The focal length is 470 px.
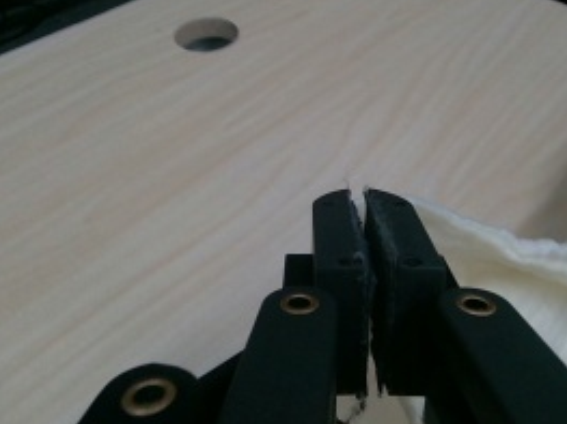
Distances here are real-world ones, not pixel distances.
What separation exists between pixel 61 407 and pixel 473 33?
36.6cm

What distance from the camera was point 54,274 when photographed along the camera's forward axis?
235mm

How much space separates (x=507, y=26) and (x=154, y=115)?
286mm

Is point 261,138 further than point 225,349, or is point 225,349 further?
point 261,138

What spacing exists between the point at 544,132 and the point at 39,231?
0.30 m

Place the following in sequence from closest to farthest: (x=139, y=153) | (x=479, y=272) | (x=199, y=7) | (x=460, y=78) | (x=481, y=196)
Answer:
(x=479, y=272) → (x=481, y=196) → (x=139, y=153) → (x=460, y=78) → (x=199, y=7)

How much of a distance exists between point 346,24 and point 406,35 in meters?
0.05

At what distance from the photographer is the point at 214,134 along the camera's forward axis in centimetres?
29.4

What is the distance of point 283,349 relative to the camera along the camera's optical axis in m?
0.06

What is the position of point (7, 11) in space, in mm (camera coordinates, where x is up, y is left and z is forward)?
(681, 933, 1618)

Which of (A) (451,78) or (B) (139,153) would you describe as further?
(A) (451,78)

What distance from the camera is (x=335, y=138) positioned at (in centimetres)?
28.8

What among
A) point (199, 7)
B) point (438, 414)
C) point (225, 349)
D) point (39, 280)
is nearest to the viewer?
point (438, 414)

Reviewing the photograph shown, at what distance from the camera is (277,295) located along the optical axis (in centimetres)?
7.7

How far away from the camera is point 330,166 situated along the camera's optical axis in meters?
0.27

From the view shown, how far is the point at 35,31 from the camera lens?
60.89 inches

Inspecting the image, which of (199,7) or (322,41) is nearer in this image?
(322,41)

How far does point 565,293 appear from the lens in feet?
0.58

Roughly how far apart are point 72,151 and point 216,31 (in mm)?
166

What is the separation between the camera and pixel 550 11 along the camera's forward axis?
0.38 meters

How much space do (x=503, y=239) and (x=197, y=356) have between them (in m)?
0.14

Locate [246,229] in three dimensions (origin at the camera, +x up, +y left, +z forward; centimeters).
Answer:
(-0.9, 1.9, 24.8)

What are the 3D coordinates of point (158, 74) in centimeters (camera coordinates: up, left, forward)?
(9.8, 8.8, 33.4)
